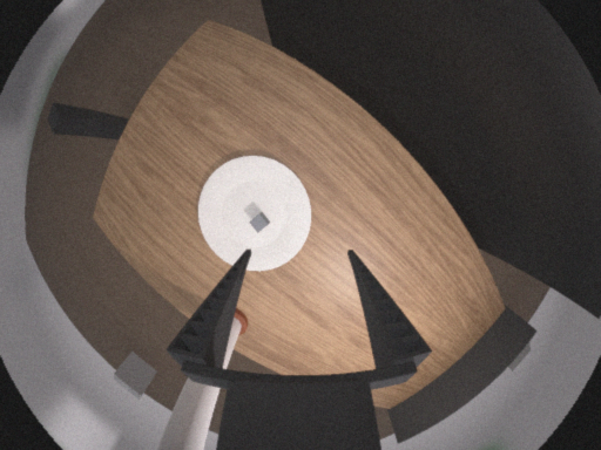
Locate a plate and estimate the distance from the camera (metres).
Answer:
(247, 198), 0.400 metres

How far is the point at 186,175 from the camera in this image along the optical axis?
1.290 ft

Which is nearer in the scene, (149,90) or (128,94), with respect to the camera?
(149,90)

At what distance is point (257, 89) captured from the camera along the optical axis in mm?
352

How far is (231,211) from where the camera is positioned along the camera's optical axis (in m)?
0.41

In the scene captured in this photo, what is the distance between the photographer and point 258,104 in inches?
14.18

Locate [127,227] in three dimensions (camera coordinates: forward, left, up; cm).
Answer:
(42.3, 48.2, -0.8)

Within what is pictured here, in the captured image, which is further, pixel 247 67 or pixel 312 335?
pixel 312 335

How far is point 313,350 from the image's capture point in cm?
49.6

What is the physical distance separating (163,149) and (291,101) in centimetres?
31.1

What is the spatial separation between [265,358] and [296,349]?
102 mm

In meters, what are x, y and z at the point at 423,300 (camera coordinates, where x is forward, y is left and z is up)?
(0.459, -0.334, -0.206)

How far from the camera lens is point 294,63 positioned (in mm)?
337

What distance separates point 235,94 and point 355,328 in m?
0.63

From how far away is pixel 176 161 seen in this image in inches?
15.18

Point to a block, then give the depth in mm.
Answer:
[260,222], 383 mm

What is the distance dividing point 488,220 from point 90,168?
293.2cm

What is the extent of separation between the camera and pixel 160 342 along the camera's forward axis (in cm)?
160.2

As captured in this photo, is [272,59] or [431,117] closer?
[272,59]
